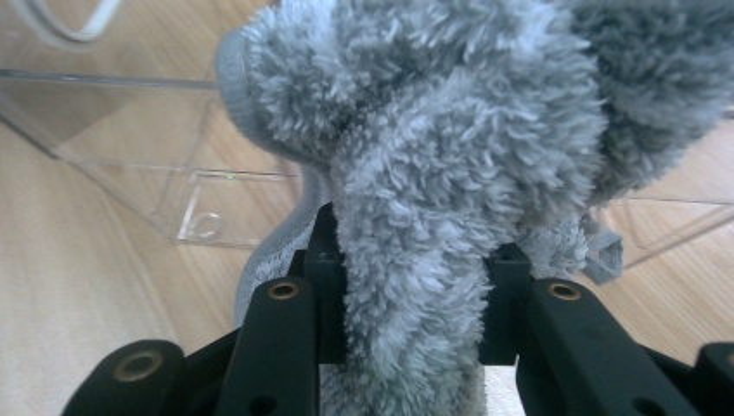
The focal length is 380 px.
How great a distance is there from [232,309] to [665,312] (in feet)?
0.714

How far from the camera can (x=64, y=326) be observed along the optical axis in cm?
18.3

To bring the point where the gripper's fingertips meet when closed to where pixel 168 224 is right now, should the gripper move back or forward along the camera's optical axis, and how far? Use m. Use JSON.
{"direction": "forward", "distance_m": 0.096}

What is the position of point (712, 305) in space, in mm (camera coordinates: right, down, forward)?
(176, 50, 190)

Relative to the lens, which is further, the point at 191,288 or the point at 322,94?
the point at 191,288

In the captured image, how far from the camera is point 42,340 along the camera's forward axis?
18.0 centimetres

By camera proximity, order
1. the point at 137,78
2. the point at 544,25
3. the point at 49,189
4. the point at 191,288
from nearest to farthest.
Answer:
1. the point at 544,25
2. the point at 191,288
3. the point at 49,189
4. the point at 137,78

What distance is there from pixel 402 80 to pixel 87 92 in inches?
10.74

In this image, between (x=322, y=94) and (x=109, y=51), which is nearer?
(x=322, y=94)

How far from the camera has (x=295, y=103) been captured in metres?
0.073

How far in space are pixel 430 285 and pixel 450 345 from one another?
0.044ft

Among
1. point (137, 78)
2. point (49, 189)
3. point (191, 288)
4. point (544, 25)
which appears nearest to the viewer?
point (544, 25)

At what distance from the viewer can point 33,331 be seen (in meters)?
0.182

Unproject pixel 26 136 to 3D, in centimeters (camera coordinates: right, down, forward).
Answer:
(-21.4, -4.5, 23.5)

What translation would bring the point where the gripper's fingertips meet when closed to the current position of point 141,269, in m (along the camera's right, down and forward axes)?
(-0.127, 0.026, 0.084)

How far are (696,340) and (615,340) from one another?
0.584ft

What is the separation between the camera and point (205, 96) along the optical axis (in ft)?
0.825

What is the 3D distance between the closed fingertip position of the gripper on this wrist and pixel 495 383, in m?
0.108

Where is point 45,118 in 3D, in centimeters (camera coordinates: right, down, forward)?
(-20.7, -5.7, 24.2)

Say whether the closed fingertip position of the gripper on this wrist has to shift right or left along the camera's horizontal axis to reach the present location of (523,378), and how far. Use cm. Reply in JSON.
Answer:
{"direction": "right", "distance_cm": 2.2}

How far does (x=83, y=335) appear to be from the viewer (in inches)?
7.13

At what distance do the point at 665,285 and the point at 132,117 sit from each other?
32.7 centimetres

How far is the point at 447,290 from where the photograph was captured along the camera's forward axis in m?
0.071

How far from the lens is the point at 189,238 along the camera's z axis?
20.5 centimetres

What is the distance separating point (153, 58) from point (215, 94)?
2.47 inches

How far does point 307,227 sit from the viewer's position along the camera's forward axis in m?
0.121

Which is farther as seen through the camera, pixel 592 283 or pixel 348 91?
pixel 592 283
